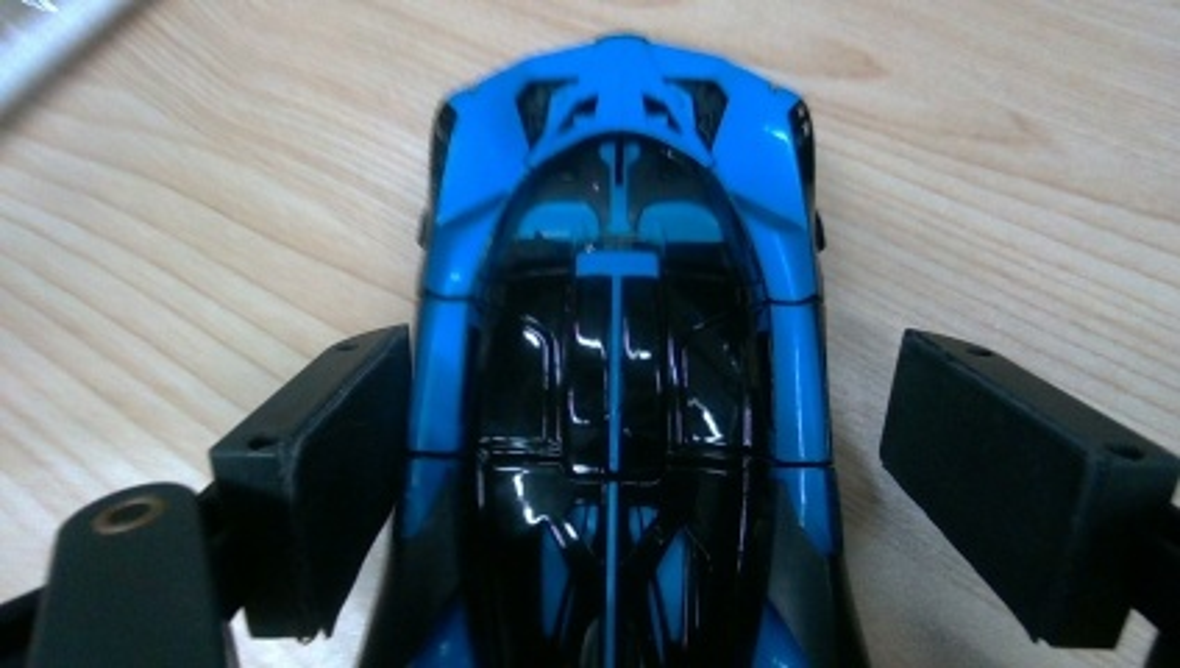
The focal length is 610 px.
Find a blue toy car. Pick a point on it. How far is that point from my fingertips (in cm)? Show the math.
Where the fingertips would meet: pixel (636, 368), depth ≈ 11.2 cm
Blue toy car: pixel (616, 521), depth ≈ 7.5 cm
Ahead = object depth − fingertip depth = 7.5 − 11.2 = -3.7 cm
Right of the fingertips ≈ -0.5 cm
Down from the fingertips ≈ 1.7 cm
Total distance = √(ahead² + right² + down²) = √((-3.7)² + (-0.5)² + 1.7²) = 4.1 cm
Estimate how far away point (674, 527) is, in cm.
7.5
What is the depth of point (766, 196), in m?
0.088
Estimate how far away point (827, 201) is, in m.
0.126
